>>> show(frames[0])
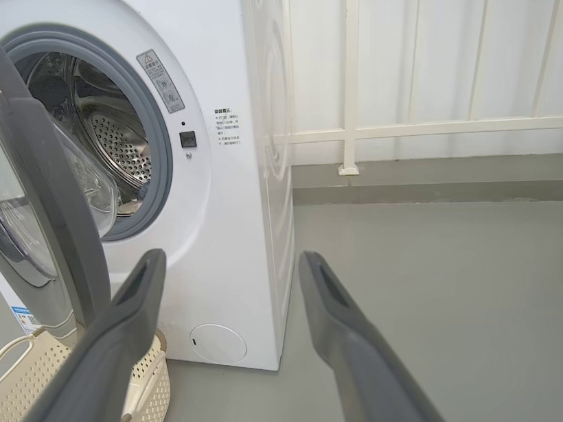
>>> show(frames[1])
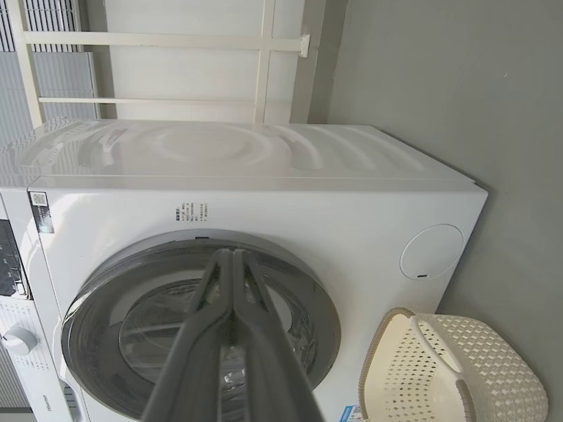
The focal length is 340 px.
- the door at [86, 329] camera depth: 47.5 centimetres.
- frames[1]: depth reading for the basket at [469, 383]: 43.2 centimetres.
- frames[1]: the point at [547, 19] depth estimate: 45.7 centimetres.
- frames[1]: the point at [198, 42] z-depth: 97.7 centimetres.
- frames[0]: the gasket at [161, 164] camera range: 45.0 centimetres.
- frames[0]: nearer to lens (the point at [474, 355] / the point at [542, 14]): The point at [474, 355].
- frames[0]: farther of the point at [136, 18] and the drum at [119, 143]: The drum at [119, 143].
